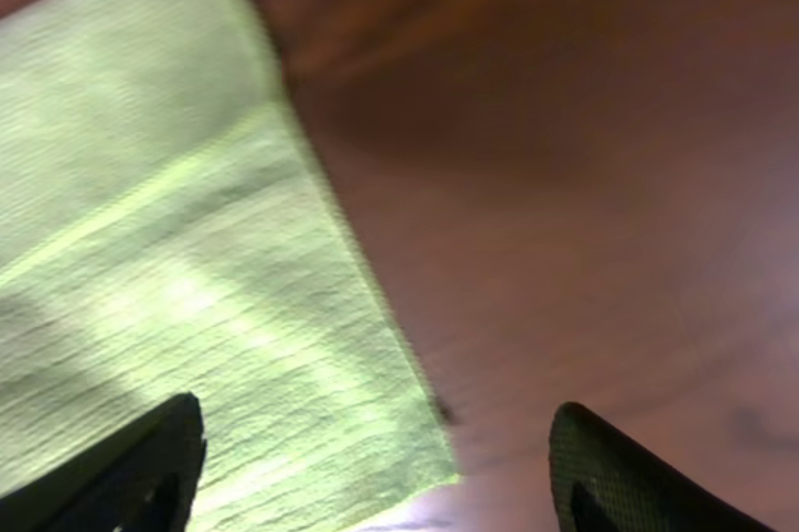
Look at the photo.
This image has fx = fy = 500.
To grasp the green cloth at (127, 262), the jaws have to slide left.
Along the tool axis, the green cloth sits beyond the tool tip by 96 millimeters.
